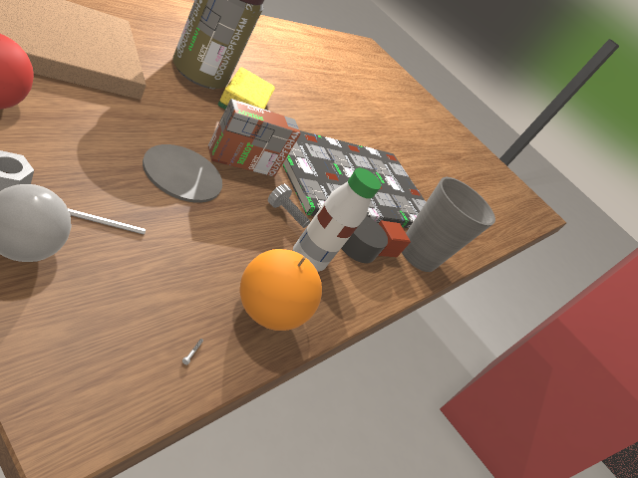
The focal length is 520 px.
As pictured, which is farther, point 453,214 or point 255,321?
point 453,214

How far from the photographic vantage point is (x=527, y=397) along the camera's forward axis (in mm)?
1495

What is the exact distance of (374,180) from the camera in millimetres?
509

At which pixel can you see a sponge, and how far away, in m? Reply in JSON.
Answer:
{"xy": [247, 90], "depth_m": 0.705}

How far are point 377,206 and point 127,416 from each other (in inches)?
17.18

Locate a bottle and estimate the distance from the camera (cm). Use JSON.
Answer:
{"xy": [338, 218], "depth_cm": 51.3}

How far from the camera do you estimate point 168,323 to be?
418 millimetres

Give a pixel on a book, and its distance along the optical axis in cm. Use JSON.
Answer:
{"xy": [335, 165], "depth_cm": 71.7}

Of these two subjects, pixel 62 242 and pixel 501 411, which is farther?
pixel 501 411

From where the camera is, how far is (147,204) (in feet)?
1.634

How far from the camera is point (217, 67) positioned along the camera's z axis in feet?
2.255

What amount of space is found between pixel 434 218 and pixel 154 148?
12.94 inches

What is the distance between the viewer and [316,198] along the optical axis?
2.081 feet

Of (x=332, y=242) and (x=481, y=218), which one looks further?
(x=481, y=218)

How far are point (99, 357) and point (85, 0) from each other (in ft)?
1.819

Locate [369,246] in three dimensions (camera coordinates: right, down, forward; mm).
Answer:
(57, 9, 596)

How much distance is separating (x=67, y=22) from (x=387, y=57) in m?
0.827

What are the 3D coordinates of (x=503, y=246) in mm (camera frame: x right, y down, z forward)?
(301, 12, 850)

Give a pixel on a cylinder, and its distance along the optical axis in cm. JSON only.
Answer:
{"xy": [366, 241], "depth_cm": 59.7}

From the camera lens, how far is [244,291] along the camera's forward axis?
440 millimetres

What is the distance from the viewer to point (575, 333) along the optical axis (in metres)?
1.380
